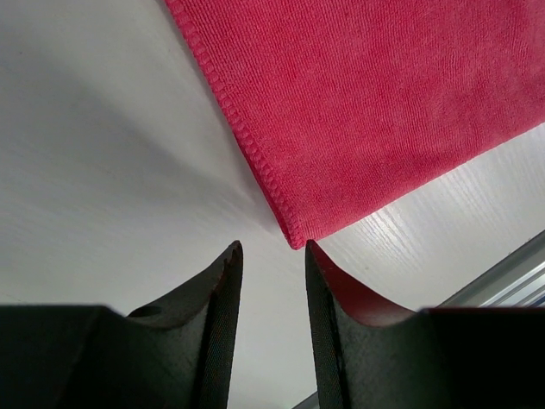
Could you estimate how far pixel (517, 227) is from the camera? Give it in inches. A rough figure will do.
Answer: 10 inches
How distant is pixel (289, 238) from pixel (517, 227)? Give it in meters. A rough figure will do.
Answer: 0.20 meters
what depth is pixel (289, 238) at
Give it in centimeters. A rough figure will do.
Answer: 18 centimeters
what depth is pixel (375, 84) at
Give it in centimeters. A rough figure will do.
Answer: 16 centimeters
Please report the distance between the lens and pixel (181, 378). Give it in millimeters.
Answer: 62 millimeters
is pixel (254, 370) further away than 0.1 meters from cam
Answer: yes
